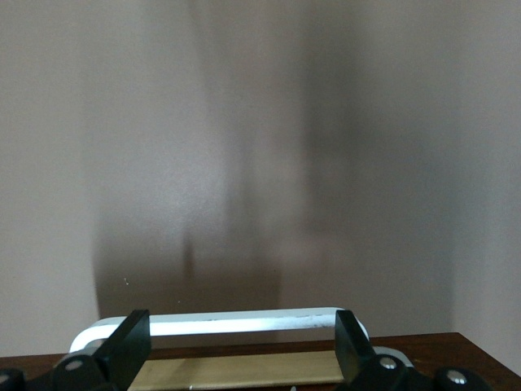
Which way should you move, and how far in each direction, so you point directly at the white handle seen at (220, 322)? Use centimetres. left: 1.3; down: 0.7
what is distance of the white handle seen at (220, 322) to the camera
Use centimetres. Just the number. 17.4
